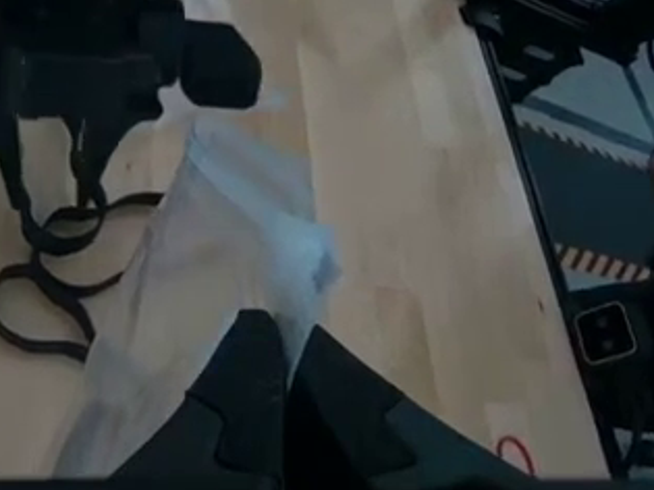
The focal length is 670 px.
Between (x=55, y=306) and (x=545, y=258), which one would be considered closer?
(x=55, y=306)

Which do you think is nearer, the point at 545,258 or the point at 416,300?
the point at 416,300

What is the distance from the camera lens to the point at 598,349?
58.0 cm

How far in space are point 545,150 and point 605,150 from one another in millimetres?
341

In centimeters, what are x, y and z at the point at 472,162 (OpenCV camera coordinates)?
(13.1, -7.6, 64.3)

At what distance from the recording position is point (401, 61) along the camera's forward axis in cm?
65.7

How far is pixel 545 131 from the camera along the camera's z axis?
2.240 meters

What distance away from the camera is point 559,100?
240.5 centimetres

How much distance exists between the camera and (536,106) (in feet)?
7.494

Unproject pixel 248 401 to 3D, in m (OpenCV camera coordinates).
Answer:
(-0.009, 0.017, 0.074)

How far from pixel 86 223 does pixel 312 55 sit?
0.925 ft

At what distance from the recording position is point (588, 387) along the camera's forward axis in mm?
586

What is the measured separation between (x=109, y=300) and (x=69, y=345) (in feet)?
0.124

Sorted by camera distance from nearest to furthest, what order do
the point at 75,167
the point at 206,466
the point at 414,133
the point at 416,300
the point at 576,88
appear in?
the point at 206,466 → the point at 75,167 → the point at 416,300 → the point at 414,133 → the point at 576,88

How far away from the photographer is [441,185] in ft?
1.967

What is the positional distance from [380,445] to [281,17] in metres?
0.562

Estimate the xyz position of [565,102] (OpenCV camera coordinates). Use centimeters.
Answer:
(80.3, -48.9, 242.5)

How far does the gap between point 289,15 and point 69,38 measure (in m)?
0.382

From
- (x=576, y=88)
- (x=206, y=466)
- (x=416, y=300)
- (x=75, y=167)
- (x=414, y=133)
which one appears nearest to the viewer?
(x=206, y=466)

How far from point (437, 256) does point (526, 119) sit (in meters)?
1.781

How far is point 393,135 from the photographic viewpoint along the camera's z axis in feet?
1.950

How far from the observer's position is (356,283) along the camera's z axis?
1.610ft

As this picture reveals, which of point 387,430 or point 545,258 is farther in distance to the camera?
point 545,258
